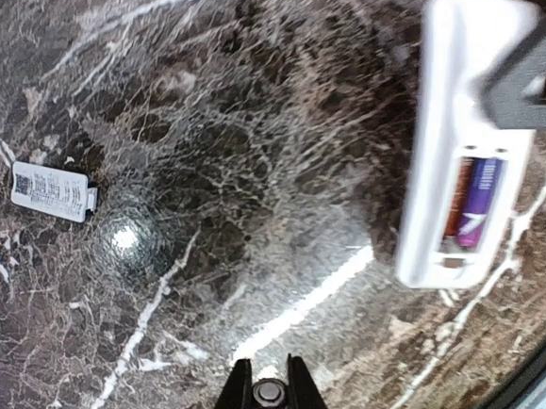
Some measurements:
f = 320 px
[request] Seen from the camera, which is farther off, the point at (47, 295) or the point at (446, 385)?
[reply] the point at (446, 385)
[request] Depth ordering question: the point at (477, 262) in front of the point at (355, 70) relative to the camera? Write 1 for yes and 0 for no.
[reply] 1
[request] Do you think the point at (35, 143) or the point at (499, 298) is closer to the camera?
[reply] the point at (35, 143)
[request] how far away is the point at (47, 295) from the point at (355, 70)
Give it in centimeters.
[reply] around 21.1 cm
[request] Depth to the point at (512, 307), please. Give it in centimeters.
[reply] around 17.6 cm
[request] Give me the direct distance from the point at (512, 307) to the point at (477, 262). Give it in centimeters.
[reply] around 10.0 cm
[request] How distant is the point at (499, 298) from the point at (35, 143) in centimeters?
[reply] around 29.8 cm
